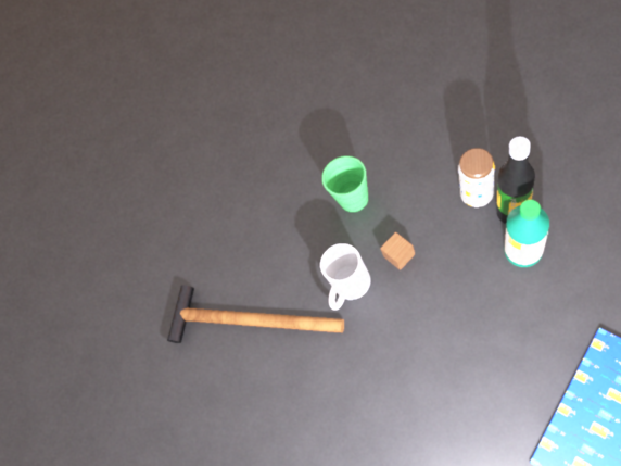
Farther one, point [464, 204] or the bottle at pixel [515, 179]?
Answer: It would be point [464, 204].
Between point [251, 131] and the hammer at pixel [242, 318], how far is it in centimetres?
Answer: The distance is about 44.1 cm.
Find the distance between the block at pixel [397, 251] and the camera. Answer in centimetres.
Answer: I'd estimate 104.9 cm.
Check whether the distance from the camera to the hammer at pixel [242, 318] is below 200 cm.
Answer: Yes
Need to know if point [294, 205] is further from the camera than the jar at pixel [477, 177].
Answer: Yes
